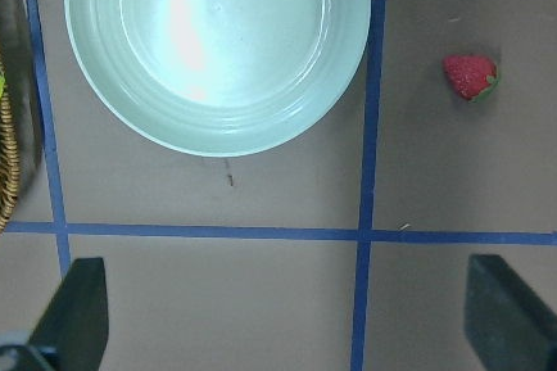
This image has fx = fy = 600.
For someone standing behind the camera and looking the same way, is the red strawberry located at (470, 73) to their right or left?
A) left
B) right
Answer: B)
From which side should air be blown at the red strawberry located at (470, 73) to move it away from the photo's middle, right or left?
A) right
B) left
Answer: B)
